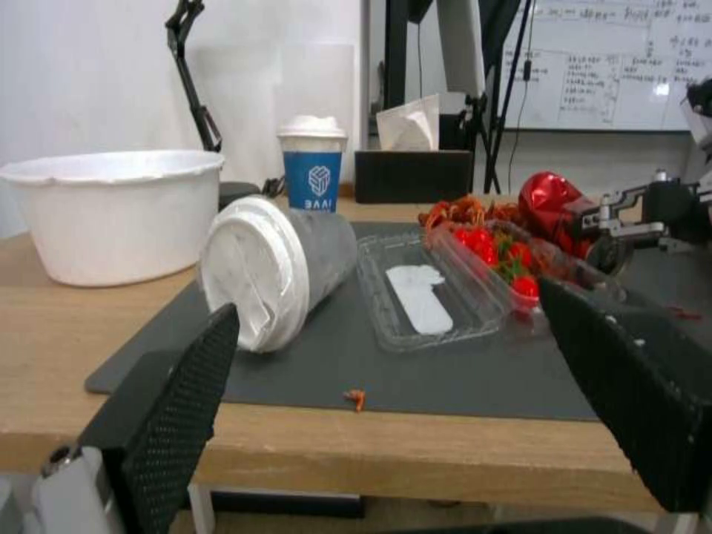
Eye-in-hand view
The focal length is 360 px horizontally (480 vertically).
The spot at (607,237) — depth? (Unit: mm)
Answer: Around 361 mm.
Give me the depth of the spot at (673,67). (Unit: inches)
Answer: Maybe 88.3 in.
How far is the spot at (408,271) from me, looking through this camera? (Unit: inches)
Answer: Roughly 15.8 in from the viewpoint.
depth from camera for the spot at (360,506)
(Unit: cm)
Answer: Depth: 109.6 cm.
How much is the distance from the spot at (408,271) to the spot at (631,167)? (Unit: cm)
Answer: Close to 299.0 cm.
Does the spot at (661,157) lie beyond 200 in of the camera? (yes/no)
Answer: no
